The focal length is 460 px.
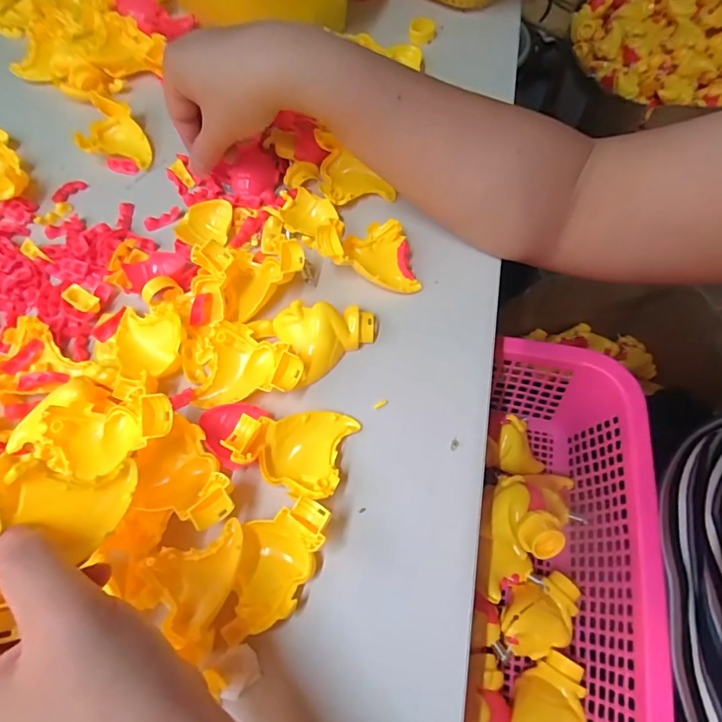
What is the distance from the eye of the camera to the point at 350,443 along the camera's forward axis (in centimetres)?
28.7

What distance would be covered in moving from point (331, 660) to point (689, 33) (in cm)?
126.9

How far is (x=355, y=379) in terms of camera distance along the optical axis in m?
0.303

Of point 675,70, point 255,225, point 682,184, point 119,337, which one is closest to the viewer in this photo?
point 682,184

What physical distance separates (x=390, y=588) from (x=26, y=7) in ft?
2.095

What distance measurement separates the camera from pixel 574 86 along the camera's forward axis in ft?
3.539

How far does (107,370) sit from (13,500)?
11.8 cm

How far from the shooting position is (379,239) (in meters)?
0.346

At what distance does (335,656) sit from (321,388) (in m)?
0.150

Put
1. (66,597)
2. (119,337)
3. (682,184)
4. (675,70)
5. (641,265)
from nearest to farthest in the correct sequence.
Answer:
(66,597) < (682,184) < (641,265) < (119,337) < (675,70)

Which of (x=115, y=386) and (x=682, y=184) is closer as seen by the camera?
(x=682, y=184)

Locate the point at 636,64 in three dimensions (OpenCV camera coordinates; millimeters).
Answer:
(568, -611, 953)

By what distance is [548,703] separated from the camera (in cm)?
31.2

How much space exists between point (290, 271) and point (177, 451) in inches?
5.25

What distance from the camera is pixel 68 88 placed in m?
0.426

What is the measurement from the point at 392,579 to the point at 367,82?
0.949 feet

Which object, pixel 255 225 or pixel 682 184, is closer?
pixel 682 184

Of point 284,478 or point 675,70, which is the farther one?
point 675,70

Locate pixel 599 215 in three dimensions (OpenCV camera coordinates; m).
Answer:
(0.148, -0.091, 0.287)

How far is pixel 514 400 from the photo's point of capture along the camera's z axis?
440 millimetres

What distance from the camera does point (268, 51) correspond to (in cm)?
26.8

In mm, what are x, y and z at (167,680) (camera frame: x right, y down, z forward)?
(-68, 112, 161)

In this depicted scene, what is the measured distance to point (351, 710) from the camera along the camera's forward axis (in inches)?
9.15
